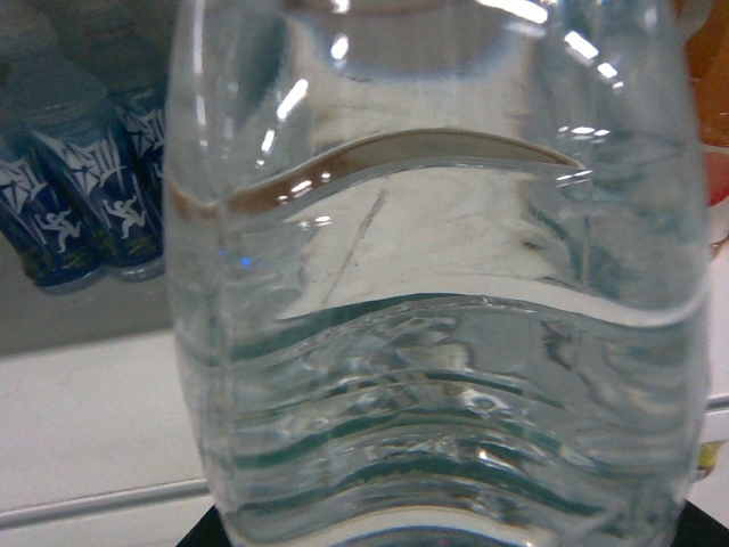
more remote of the spot at pixel (140,272) and the spot at pixel (38,521)	the spot at pixel (140,272)
the spot at pixel (48,155) distance from lens	13.7 inches
distance between the spot at pixel (122,480) and the spot at pixel (48,155)	9.9 inches
